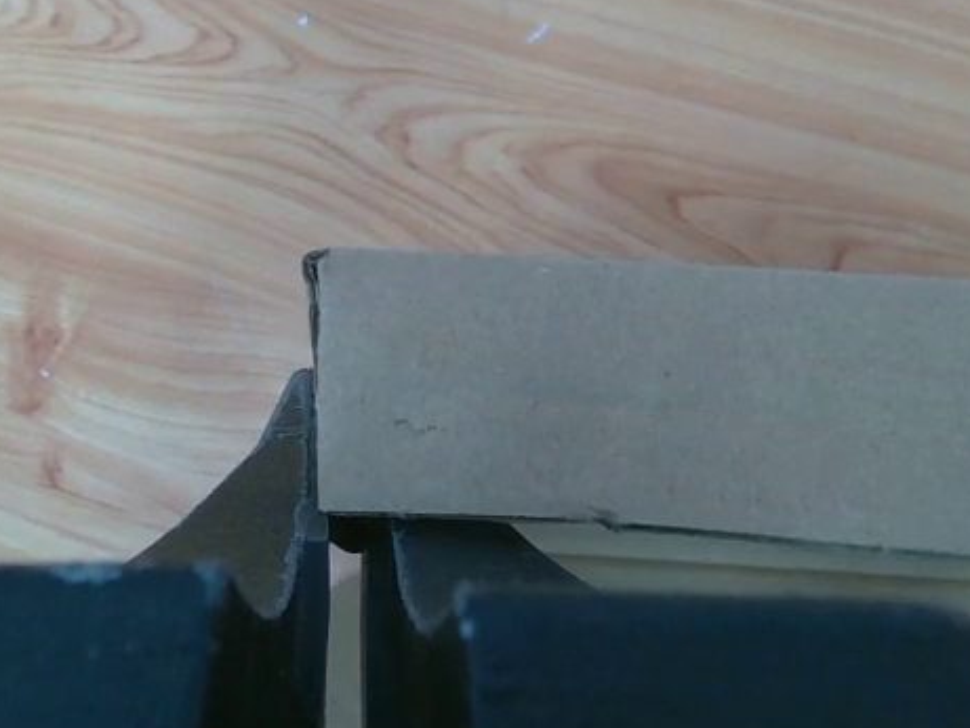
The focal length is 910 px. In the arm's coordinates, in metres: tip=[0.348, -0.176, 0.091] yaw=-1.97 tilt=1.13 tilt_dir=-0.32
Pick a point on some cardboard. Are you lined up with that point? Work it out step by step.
Cardboard: pixel (962, 417)
Going straight down, the gripper lands at: (399, 433)
Gap right in the picture ≈ 0.067 m
Gap up in the picture ≈ -0.009 m
Picture right, in the arm's axes = (cos(yaw), sin(yaw)) = (cos(-1.97), sin(-1.97)) = (-0.389, -0.921)
Picture up, in the arm's axes = (-sin(yaw), cos(yaw)) = (0.921, -0.389)
Move = gap right * picture right + gap up * picture up = 0.067 * (-0.389, -0.921) + (-0.009) * (0.921, -0.389) = (-0.034, -0.058) m
New position = tip + move = (0.348, -0.176) + (-0.034, -0.058) = (0.314, -0.234) m
Distance to move = sqrt((-0.034)^2 + (-0.058)^2) = 0.067 m
Lined up (within 0.02 m)? 0.067 >= 0.02, so no
